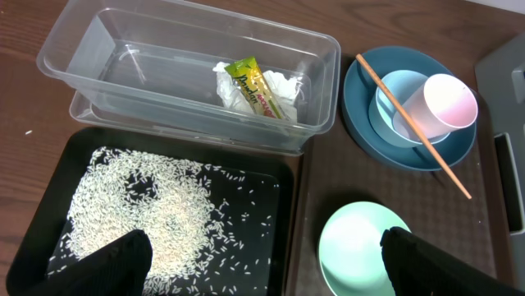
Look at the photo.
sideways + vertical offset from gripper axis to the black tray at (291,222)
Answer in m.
0.03 meters to the right, then 0.16 meters down
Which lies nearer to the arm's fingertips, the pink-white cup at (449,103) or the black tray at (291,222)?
the black tray
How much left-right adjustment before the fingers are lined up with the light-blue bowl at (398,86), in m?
0.20 meters to the right
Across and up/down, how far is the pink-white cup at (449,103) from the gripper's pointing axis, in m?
0.25 meters to the right, then 0.03 meters down
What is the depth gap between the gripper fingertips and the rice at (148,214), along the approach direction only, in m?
0.19 meters
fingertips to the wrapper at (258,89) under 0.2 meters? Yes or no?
no
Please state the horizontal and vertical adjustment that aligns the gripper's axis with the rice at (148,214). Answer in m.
0.14 meters to the left, then 0.14 meters down
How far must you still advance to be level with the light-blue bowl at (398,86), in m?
0.32 meters
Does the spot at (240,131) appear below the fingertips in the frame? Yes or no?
no
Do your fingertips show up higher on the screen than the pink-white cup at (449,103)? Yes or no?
no
